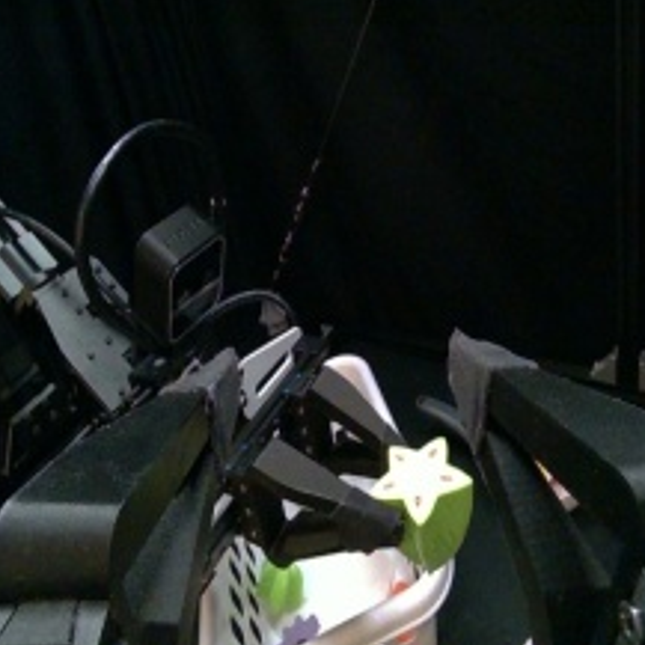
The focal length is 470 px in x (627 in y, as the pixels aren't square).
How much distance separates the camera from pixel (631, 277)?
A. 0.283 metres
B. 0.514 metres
B
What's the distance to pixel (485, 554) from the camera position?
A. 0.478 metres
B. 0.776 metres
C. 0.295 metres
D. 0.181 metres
A
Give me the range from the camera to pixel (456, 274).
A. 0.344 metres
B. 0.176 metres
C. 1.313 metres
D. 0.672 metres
D
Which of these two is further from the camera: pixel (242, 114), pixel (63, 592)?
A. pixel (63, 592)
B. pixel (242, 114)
B
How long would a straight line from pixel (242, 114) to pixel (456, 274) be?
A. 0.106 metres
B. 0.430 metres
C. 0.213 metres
B
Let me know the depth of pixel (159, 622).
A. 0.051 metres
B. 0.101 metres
B
